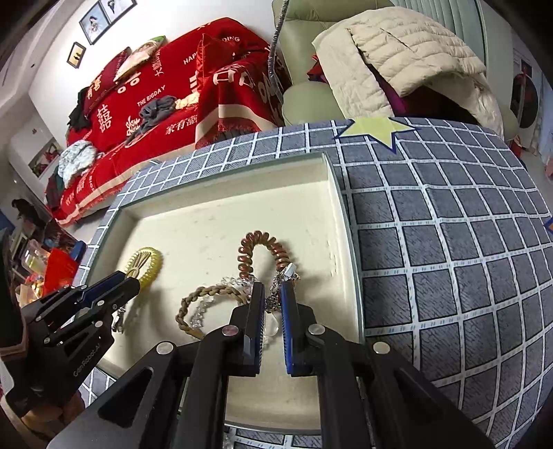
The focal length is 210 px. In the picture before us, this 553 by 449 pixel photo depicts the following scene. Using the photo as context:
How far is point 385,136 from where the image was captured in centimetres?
22.7

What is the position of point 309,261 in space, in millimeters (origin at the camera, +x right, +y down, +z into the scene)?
(30, 20, 162)

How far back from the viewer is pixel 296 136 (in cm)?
27.5

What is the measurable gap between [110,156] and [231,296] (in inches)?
63.00

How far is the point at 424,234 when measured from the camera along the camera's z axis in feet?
0.47

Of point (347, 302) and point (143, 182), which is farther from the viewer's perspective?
point (143, 182)

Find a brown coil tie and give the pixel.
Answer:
(259, 249)

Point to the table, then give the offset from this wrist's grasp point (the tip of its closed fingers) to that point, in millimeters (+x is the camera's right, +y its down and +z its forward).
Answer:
[449, 241], offset (148, -32, 1)

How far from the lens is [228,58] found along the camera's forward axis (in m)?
0.78

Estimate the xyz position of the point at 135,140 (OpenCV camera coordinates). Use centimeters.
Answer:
(-82.7, -58.6, 100.9)

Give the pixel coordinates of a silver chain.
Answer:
(284, 276)

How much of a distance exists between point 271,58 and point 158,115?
0.87 metres

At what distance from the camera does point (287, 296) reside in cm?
10.4

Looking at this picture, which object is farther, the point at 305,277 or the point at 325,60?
the point at 325,60

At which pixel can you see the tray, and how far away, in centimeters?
[241, 193], 22.8 centimeters

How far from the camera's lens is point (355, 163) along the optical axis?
0.21 m

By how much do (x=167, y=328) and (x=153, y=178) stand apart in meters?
0.30

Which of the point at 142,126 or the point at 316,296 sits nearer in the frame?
the point at 316,296

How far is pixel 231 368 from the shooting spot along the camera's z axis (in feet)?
0.21

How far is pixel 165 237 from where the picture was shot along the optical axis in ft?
0.75

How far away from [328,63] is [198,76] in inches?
26.05

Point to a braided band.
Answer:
(204,300)
